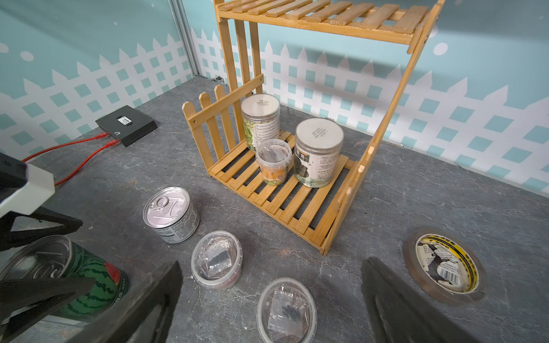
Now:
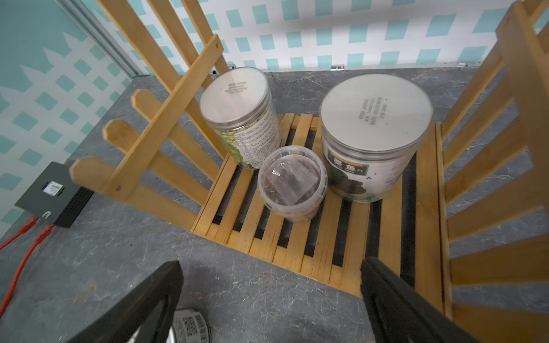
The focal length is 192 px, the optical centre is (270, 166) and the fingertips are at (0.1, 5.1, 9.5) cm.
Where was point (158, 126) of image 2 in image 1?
[219, 104]
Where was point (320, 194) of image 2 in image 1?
[284, 164]
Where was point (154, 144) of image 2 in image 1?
[214, 111]
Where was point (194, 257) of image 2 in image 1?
[203, 186]
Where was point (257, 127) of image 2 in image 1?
[266, 125]
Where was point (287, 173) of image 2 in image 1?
[272, 151]
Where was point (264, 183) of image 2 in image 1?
[259, 151]
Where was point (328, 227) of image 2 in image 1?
[285, 191]
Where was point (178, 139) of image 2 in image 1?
[224, 116]
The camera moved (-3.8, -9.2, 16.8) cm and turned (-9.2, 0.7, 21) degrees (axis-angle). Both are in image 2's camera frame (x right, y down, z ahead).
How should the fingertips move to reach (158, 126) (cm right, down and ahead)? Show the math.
In image 1: (219, 104)
Lens distortion: small, but non-square pixels can throw off triangulation
Depth ≈ 19.4 cm
Right of the camera ≈ -11.3 cm
Down from the camera ≈ -3.7 cm
From the fingertips = (right, down, depth) - fingertips = (-11.3, -3.7, 19.4) - (0.1, 5.1, 9.5) = (-11.4, -8.8, 9.9) cm
Between the fingers? no
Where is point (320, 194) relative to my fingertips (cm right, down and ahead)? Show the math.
In image 1: (284, 164)
Lens distortion: small
Without the rotation = (284, 164) rotated by (9.2, -0.7, -21) degrees = (275, 129)
Shift in y = 129 - 194 = -65 px
Pixels from centre = 129 - 166 = -37 px
Depth = (focal length * move down - pixels from centre * move ahead) / shift = (192 * (-9.2) - (-37) * 16.8) / (-65) = (-1766.4 - (-621.6)) / (-65) = -1144.8 / (-65) = 17.6 cm
Right of the camera ≈ 4.7 cm
Down from the camera ≈ 2.4 cm
From the fingertips = (right, down, depth) - fingertips = (4.7, 2.4, 17.6) - (0.1, 5.1, 9.5) = (4.6, -2.7, 8.1) cm
Between the fingers? no
